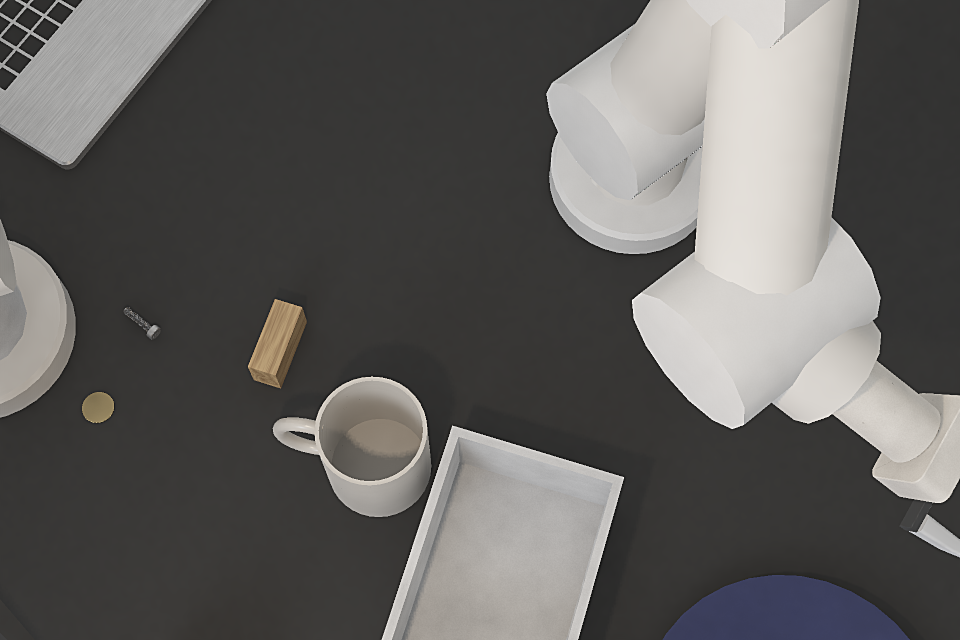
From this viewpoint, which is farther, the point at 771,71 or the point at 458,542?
the point at 458,542

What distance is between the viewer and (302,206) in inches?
47.14

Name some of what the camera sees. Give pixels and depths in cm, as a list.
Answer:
- block (277, 343): 112.1 cm
- bolt (143, 323): 115.3 cm

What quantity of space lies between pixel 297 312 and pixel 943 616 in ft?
1.77

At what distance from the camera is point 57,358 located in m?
1.12

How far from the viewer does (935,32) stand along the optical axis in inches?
49.45

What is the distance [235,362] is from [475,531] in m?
0.23

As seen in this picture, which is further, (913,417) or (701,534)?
(701,534)

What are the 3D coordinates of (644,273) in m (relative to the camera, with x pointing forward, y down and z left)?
(1.177, -0.038, -0.133)

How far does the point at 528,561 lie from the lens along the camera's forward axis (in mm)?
1093

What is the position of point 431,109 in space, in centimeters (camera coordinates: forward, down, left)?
(122.9, -17.8, 4.1)

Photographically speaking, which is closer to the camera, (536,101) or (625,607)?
(625,607)

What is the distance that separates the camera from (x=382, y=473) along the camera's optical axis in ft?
3.66

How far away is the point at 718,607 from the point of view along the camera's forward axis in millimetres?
1066

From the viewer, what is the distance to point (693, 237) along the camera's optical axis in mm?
1188

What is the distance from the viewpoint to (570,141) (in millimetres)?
1101

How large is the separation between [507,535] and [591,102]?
330mm

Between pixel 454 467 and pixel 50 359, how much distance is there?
32.2cm
